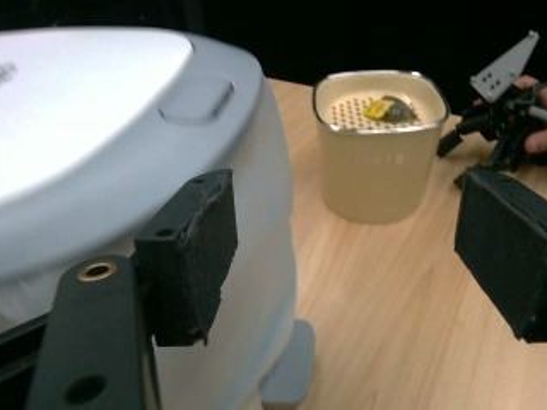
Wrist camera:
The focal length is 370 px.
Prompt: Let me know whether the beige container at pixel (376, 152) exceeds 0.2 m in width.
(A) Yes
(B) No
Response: B

